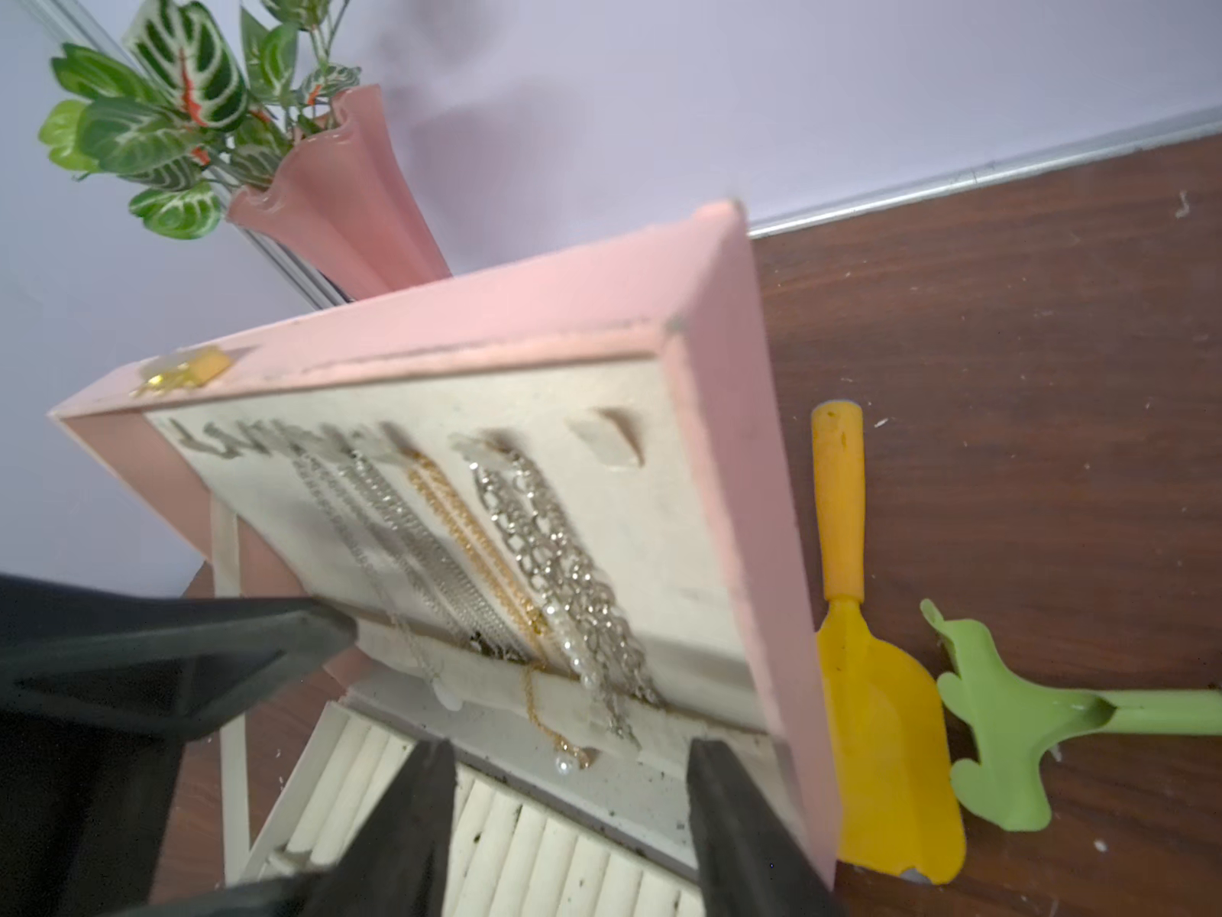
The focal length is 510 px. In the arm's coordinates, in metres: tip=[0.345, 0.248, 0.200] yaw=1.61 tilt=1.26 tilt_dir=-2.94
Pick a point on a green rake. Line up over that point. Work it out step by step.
Green rake: at (1004, 716)
Where the gripper would land: (755, 882)
Offset right in the picture ≈ 0.109 m
Offset up in the picture ≈ 0.042 m
Picture right, in the arm's axes = (cos(yaw), sin(yaw)) = (cos(1.61), sin(1.61)) = (-0.039, 0.999)
Picture up, in the arm's axes = (-sin(yaw), cos(yaw)) = (-0.999, -0.039)
Move = offset right * picture right + offset up * picture up = 0.109 * (-0.039, 0.999) + 0.042 * (-0.999, -0.039) = (-0.046, 0.107) m
New position = tip + move = (0.345, 0.248) + (-0.046, 0.107) = (0.299, 0.355) m
Length of the move = sqrt((-0.046)^2 + 0.107^2) = 0.116 m
Lined up before moving (within 0.02 m)? 0.116 >= 0.02, so no
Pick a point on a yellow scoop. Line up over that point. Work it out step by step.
Yellow scoop: at (862, 675)
Where the gripper would land: (755, 882)
Offset right in the picture ≈ 0.067 m
Offset up in the picture ≈ 0.063 m
Picture right, in the arm's axes = (cos(yaw), sin(yaw)) = (cos(1.61), sin(1.61)) = (-0.039, 0.999)
Picture up, in the arm's axes = (-sin(yaw), cos(yaw)) = (-0.999, -0.039)
Move = offset right * picture right + offset up * picture up = 0.067 * (-0.039, 0.999) + 0.063 * (-0.999, -0.039) = (-0.066, 0.064) m
New position = tip + move = (0.345, 0.248) + (-0.066, 0.064) = (0.279, 0.312) m
Length of the move = sqrt((-0.066)^2 + 0.064^2) = 0.092 m
Lined up before moving (within 0.02 m)? 0.092 >= 0.02, so no
